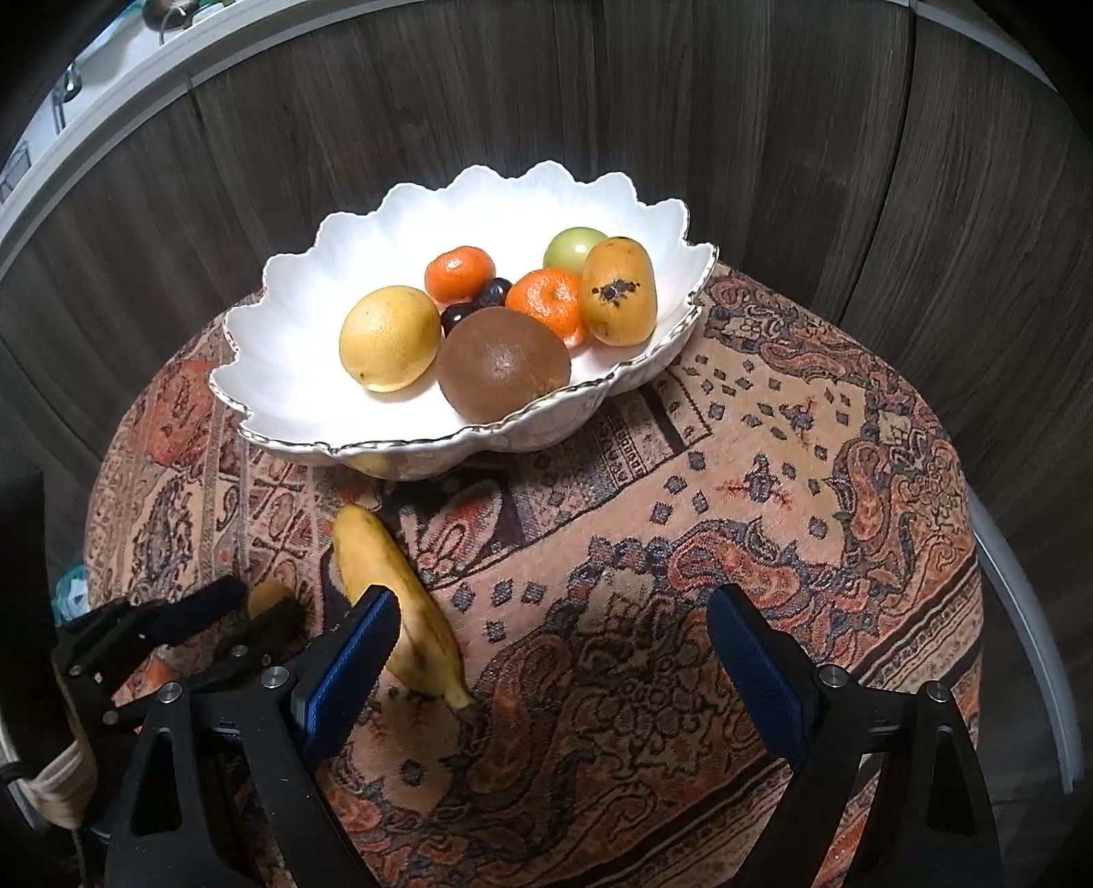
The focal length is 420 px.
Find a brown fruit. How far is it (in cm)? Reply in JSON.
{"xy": [503, 366], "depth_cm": 16.5}
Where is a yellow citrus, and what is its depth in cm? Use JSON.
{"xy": [390, 339], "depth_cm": 18.8}
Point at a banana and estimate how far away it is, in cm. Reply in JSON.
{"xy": [419, 633], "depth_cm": 13.5}
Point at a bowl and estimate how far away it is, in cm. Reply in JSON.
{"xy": [308, 383], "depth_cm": 21.6}
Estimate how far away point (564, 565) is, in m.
0.170
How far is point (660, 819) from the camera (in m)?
0.109
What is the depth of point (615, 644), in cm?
15.0
